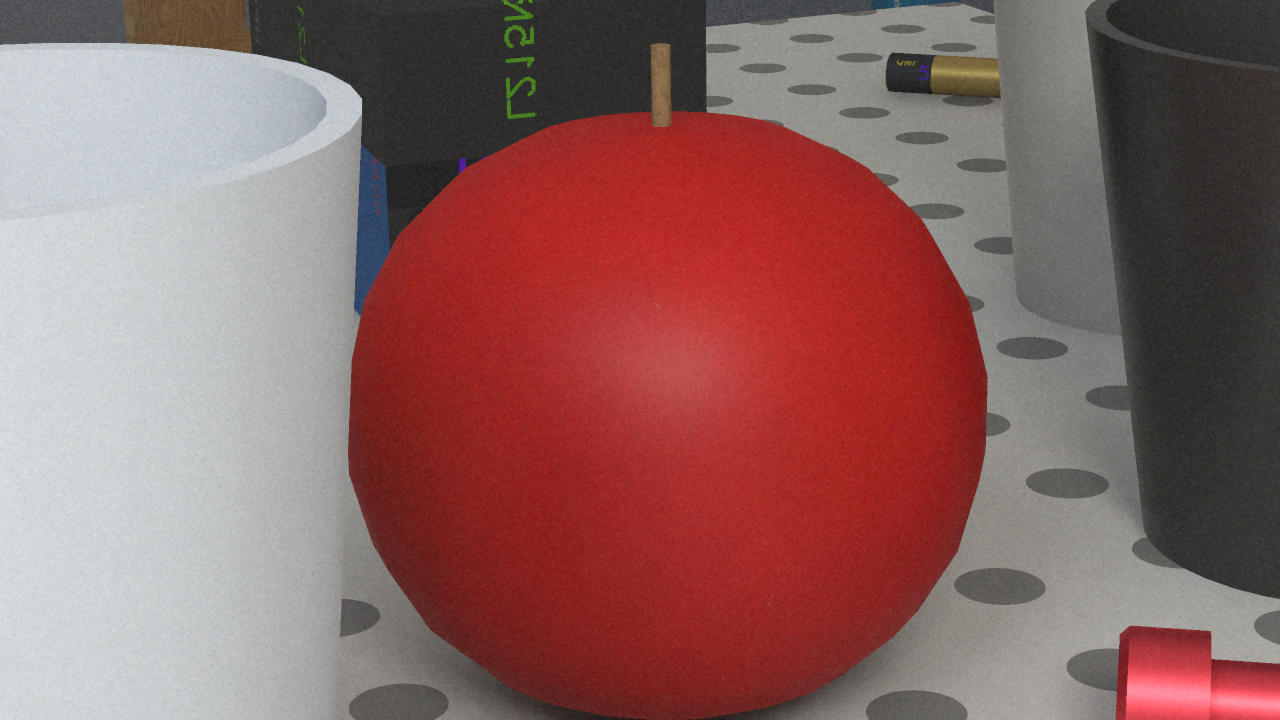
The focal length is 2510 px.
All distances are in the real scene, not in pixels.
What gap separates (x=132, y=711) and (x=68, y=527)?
1.8 cm

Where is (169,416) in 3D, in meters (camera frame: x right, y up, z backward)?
(-0.036, -0.004, -0.192)

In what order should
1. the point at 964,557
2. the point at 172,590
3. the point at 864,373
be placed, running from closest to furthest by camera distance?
the point at 172,590, the point at 864,373, the point at 964,557

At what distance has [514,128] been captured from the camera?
468 mm

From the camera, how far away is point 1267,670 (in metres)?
0.309

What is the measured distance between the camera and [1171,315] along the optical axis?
0.359 meters

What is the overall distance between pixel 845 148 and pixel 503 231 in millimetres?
329

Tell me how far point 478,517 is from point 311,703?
3.24 inches

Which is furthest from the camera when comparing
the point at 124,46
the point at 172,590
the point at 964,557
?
the point at 964,557

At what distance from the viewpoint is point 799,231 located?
30.0 centimetres

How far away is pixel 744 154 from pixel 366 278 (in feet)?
0.623

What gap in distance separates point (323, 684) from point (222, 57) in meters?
0.059

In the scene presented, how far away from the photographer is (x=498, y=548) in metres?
0.298

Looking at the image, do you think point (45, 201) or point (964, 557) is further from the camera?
point (964, 557)

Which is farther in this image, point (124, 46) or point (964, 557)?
point (964, 557)

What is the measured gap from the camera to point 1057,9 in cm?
46.2

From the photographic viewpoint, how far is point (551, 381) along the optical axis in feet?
0.958

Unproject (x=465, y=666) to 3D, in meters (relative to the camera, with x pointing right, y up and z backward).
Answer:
(-0.024, -0.042, -0.348)

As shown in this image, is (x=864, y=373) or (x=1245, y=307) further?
(x=1245, y=307)

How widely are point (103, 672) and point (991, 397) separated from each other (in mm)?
273

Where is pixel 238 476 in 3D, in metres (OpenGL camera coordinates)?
(-0.032, -0.009, -0.199)

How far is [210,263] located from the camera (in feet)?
0.625

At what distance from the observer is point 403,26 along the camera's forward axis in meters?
0.455
